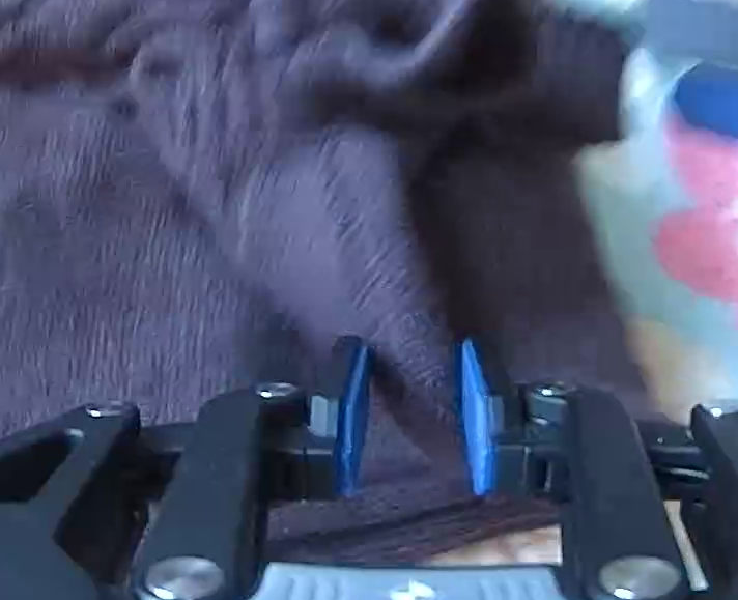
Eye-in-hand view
In terms of distance to the camera, which is greater: pixel column 164, row 280 or pixel column 331, row 484?
=> Pixel column 164, row 280.
Compare the depth of pixel column 191, row 524 and pixel column 95, row 83; which is closer to the camera?
=> Pixel column 191, row 524.
Tell me how far into the scene pixel column 647, row 541 sits, measured from the camera.
=> ~2.7 inches.
